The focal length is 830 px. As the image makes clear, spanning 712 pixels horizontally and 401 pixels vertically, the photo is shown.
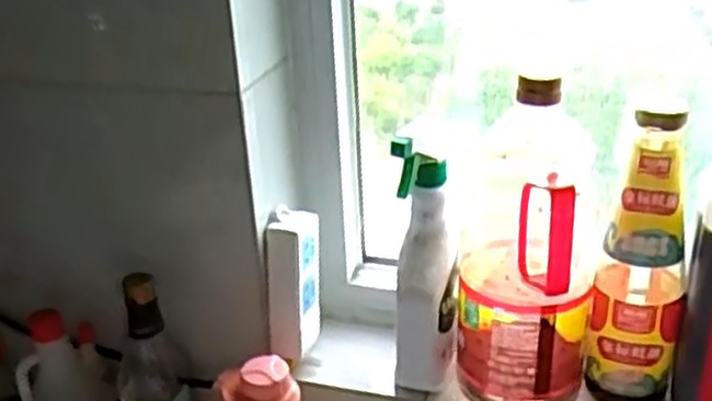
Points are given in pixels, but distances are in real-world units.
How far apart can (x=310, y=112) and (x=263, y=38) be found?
0.084 meters

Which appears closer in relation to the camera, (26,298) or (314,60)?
(314,60)

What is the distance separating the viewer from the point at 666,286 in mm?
744

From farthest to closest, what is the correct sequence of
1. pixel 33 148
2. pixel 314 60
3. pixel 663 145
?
pixel 33 148
pixel 314 60
pixel 663 145

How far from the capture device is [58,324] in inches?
32.99

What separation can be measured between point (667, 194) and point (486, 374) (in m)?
0.224

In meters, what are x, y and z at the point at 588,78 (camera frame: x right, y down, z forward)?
(0.236, -0.124, 0.844)

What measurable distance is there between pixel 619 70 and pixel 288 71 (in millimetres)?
334

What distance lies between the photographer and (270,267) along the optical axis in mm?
777

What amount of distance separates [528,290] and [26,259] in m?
0.540

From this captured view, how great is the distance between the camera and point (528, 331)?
2.317ft

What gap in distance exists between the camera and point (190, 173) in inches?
36.48

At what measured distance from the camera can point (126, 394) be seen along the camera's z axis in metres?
0.826

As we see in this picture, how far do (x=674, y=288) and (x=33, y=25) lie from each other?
65.5 cm

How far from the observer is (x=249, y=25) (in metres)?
0.769

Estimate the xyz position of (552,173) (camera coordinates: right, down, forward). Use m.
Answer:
(0.155, -0.021, 0.655)

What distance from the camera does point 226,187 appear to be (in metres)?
0.948

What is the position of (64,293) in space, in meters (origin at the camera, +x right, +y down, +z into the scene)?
(-0.329, 0.104, 0.923)

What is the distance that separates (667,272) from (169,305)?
54.0 centimetres

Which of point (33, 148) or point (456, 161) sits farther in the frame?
point (33, 148)

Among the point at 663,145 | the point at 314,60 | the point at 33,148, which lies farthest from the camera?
the point at 33,148

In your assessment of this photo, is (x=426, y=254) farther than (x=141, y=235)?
No

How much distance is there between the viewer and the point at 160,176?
3.047 ft
